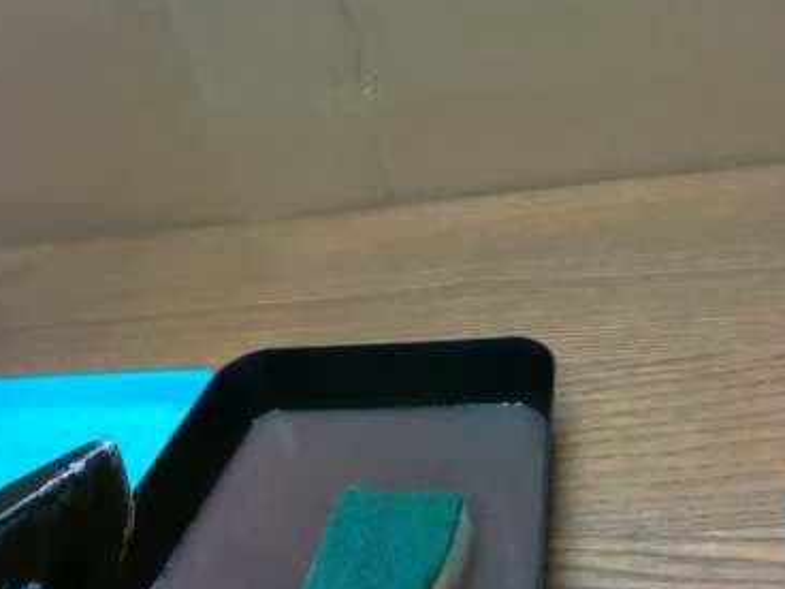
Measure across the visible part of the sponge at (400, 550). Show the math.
Real size ≈ 5.9 cm
Edges: (318, 550), (468, 550)
Size in the image = 468 - 318 = 150 px
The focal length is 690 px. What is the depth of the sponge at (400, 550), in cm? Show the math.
Distance = focal length × real size / size in the image = 690 × 5.9 / 150 = 27.1 cm
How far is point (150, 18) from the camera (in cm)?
59.4
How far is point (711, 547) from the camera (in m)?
0.279
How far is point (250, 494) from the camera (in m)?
0.346
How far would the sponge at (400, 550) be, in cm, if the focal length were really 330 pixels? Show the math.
Distance = focal length × real size / size in the image = 330 × 5.9 / 150 = 13.0 cm
